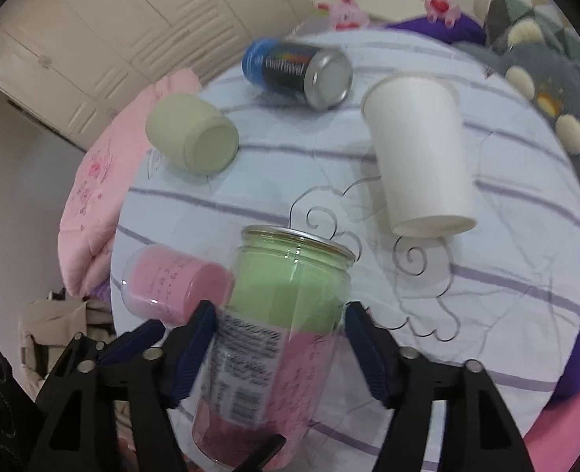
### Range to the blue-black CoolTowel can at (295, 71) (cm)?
Somewhere near 17.5 cm.

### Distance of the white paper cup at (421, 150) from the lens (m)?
Roughly 0.107 m from the viewpoint.

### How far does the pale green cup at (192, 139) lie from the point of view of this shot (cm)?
Depth: 19.0 cm.

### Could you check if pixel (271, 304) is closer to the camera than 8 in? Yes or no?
Yes

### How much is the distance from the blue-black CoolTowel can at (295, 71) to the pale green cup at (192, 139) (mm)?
Roughly 107 mm.

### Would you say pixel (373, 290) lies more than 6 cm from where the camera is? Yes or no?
Yes

